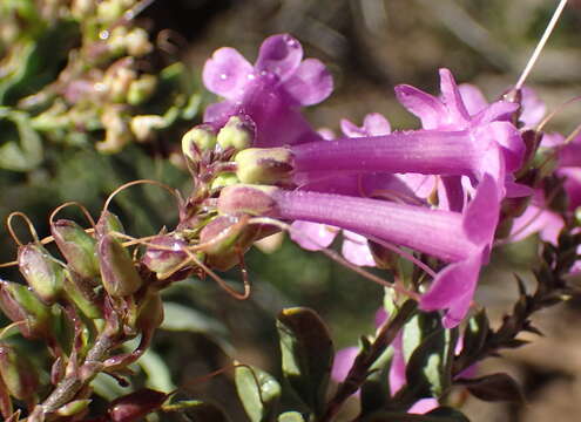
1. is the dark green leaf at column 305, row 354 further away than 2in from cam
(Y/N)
Y.
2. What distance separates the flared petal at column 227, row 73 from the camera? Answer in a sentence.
The flared petal at column 227, row 73 sits about 4.1in away.
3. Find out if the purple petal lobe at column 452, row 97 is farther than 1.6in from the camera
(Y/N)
Y.
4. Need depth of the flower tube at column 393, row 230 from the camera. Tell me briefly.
Approximately 3.5in.
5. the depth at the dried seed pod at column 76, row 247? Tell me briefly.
3.5in from the camera.
